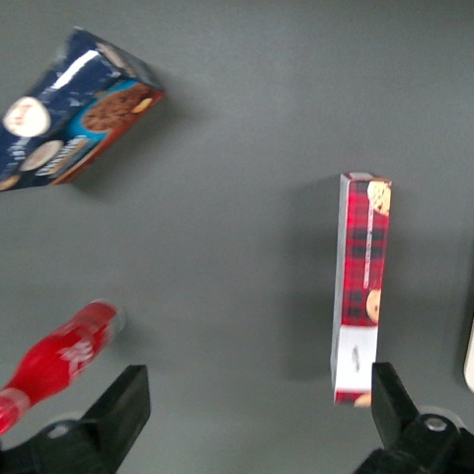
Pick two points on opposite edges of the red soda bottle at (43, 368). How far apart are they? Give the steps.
Actual size ≈ 4.8 cm
Endpoints: (29, 349), (60, 390)
Size in the image = √((60 - 29)² + (390 - 349)²) = 51 px
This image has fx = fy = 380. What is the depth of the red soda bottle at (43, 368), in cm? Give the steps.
Depth = focal length · actual size / size in the image = 380 · 4.8 / 51 = 35.8 cm
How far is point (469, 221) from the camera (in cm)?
44.7
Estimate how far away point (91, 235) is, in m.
0.44
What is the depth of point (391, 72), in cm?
40.1
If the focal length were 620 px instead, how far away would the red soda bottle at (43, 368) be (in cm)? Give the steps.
Depth = focal length · actual size / size in the image = 620 · 4.8 / 51 = 58.4 cm
